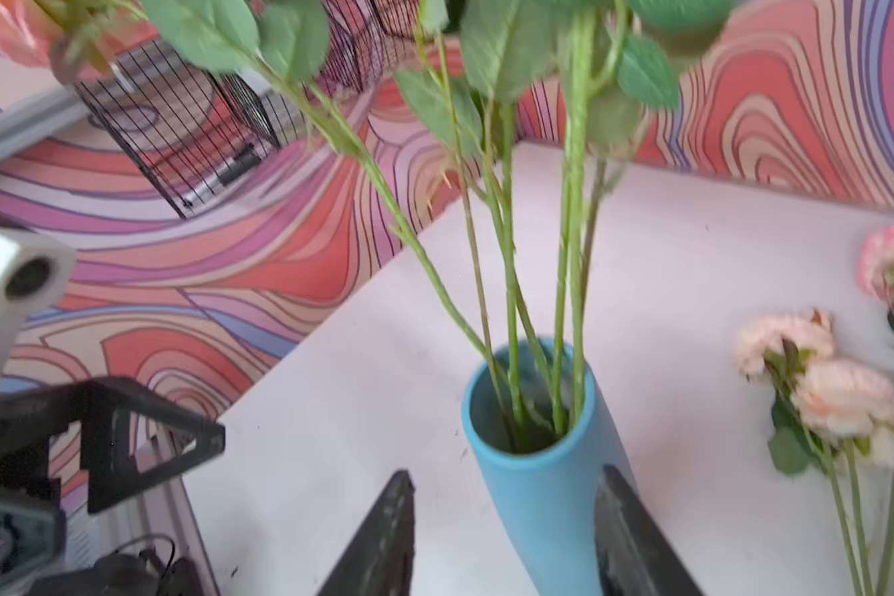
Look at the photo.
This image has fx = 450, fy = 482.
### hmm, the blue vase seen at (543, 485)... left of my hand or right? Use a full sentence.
The blue vase seen at (543, 485) lies to the gripper's right.

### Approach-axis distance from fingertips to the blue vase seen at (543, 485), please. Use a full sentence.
Along the tool axis, the blue vase seen at (543, 485) sits beyond the tool tip by 0.080 m.

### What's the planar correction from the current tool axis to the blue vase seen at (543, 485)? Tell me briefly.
Go 0.018 m to the right and 0.107 m down.

